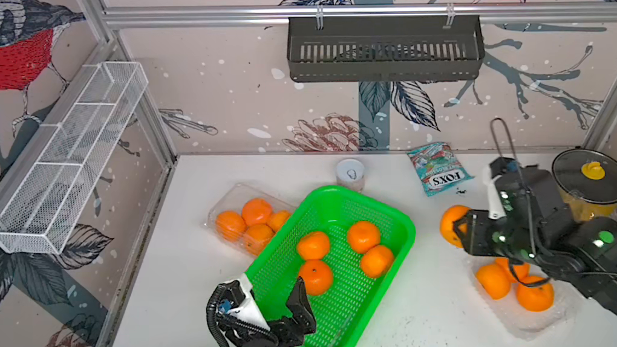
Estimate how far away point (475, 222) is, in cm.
63.7
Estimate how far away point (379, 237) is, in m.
1.005
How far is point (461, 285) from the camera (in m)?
0.964
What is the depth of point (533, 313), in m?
0.922
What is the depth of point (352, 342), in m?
0.797
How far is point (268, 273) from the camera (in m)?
0.930
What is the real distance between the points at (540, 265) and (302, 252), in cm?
57.7
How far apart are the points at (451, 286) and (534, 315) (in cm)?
17.8
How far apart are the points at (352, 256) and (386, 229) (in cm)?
10.1
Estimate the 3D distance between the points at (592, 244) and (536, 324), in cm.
48.4
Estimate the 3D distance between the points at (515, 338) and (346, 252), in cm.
40.2
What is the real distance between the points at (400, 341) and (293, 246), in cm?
30.7
